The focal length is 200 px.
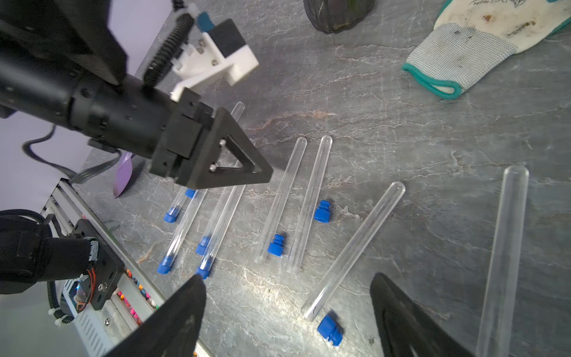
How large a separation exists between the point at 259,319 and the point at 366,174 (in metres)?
0.188

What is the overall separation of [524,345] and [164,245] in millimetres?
393

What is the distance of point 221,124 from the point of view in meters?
0.160

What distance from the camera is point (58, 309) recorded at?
343mm

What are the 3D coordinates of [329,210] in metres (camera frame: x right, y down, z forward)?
(0.046, 0.037, 0.216)

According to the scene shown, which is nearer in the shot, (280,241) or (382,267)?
(382,267)

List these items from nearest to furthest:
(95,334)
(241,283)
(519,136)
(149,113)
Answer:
(149,113), (519,136), (241,283), (95,334)

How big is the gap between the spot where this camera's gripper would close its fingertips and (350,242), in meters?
0.128

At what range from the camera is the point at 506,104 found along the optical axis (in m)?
0.186

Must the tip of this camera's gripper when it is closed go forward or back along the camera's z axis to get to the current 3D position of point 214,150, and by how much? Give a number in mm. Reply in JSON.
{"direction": "forward", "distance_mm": 65}

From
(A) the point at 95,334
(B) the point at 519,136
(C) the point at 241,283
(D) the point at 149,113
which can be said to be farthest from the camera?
(A) the point at 95,334

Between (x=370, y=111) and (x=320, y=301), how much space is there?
203mm

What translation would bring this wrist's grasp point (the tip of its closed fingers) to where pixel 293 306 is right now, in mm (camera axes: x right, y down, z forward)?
(6, 78, 112)

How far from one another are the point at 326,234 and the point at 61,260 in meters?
0.412

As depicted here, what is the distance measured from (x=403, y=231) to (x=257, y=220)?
16.2cm

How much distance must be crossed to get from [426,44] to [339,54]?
10.3 centimetres

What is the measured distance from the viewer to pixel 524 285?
0.488 ft

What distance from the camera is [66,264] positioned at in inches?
12.48

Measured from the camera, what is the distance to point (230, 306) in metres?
0.235

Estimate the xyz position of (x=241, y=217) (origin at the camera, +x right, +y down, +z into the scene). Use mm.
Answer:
(-60, 54, 266)

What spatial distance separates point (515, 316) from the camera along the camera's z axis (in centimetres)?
14.6

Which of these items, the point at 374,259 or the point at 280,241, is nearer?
the point at 374,259

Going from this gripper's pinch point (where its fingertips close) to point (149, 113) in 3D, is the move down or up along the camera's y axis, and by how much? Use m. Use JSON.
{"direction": "up", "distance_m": 0.092}

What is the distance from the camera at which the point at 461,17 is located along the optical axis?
219mm

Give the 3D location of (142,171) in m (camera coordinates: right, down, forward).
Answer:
(-0.283, -0.004, 0.390)

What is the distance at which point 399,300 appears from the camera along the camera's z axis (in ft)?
0.250

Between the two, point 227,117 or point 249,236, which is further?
point 249,236
